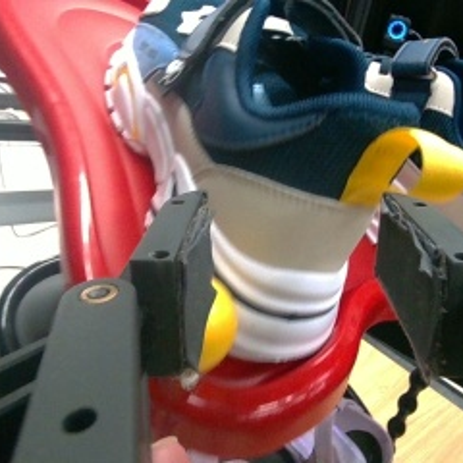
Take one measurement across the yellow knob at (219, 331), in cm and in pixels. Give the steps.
Physical size ≈ 2.7 cm
Edges: (214, 367), (226, 289)
Size in pixels = √((226 − 214)² + (367 − 289)²) = 79 px
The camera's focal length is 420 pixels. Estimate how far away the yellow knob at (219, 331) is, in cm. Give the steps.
Distance = focal length × physical size ÷ size in pixels = 420 × 2.7 ÷ 79 = 14.4 cm
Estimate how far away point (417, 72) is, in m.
0.222
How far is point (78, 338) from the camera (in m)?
0.063
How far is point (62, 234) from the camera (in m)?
0.164
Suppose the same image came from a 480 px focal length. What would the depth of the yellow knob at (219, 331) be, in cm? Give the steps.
Distance = focal length × physical size ÷ size in pixels = 480 × 2.7 ÷ 79 = 16.4 cm
